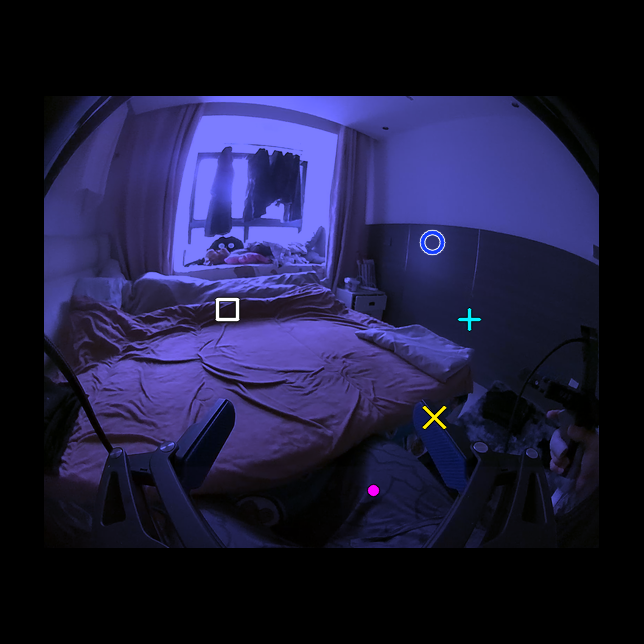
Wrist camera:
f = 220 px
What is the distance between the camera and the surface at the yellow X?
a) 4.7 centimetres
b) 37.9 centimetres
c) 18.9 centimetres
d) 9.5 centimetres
d) 9.5 centimetres
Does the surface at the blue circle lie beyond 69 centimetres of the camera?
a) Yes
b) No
a) Yes
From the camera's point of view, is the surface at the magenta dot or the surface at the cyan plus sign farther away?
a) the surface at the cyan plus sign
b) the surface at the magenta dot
a) the surface at the cyan plus sign
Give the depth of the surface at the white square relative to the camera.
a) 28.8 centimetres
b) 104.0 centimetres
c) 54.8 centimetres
b) 104.0 centimetres
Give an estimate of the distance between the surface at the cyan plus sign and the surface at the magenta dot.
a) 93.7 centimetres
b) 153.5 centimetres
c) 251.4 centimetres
b) 153.5 centimetres
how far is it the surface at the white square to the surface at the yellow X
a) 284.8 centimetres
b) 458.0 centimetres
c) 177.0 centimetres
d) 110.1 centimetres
d) 110.1 centimetres
